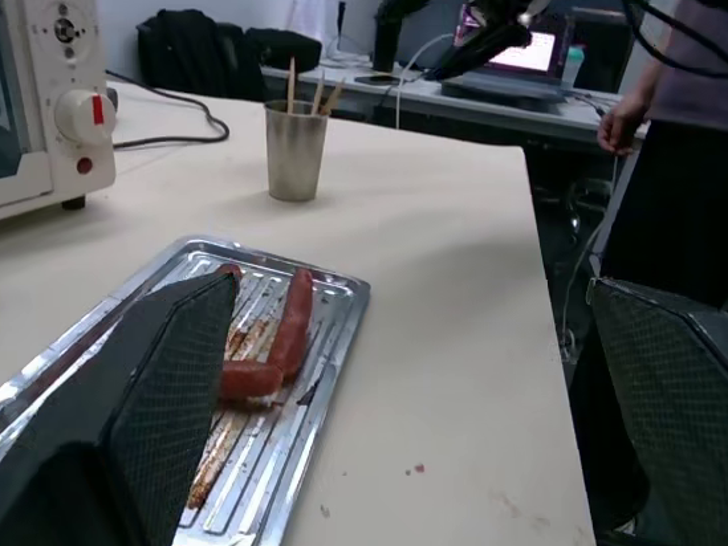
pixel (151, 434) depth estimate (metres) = 0.066
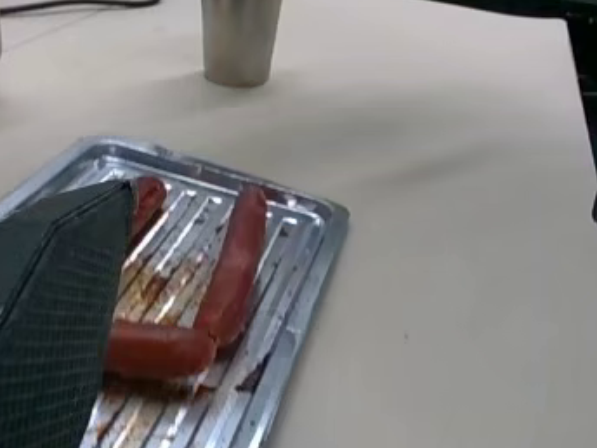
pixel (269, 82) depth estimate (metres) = 0.482
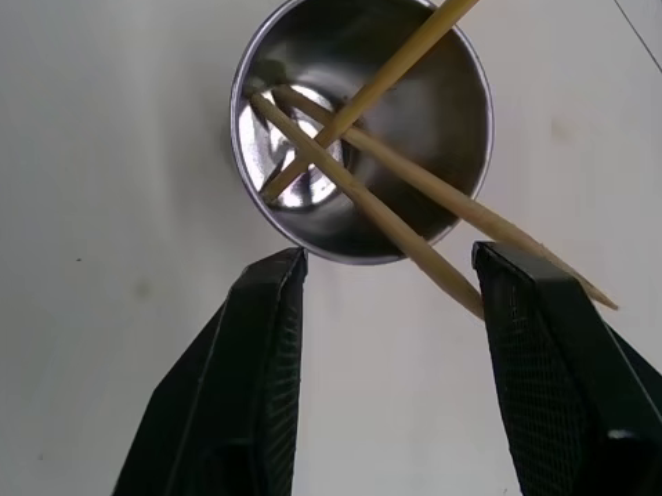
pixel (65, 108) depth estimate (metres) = 0.193
